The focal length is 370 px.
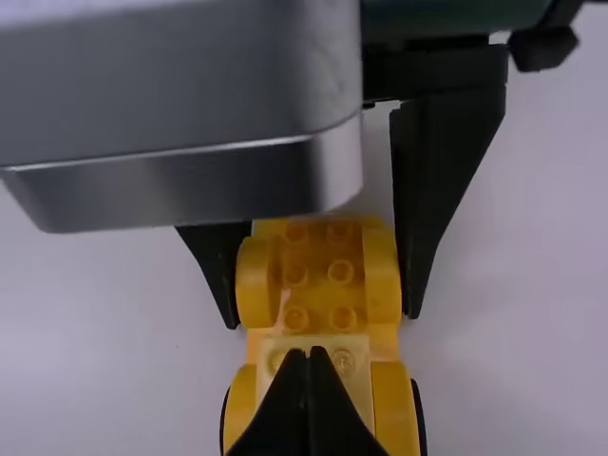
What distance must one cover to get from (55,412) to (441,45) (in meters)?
0.182

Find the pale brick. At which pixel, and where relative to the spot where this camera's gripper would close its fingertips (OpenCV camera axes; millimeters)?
(356, 375), offset (13, 3, 4)

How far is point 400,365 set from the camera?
11.2 cm

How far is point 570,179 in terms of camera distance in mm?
155

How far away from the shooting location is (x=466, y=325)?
0.137 metres

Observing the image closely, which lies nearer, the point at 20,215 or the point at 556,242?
the point at 556,242

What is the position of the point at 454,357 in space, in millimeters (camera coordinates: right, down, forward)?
(54, 45, 133)

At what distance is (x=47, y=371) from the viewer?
0.502ft

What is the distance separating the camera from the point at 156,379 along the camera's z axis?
14.6cm

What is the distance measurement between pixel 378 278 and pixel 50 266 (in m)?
0.154

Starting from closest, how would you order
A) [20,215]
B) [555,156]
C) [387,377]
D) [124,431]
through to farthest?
[387,377] < [124,431] < [555,156] < [20,215]

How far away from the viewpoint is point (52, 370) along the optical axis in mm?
153

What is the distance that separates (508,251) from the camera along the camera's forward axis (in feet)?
0.480

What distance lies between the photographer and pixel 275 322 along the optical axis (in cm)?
12.7

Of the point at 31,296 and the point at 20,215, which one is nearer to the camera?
the point at 31,296

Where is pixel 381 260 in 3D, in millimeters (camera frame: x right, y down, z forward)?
(24, 9, 119)

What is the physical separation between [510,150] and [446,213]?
8.6 cm

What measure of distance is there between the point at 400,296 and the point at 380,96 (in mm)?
63
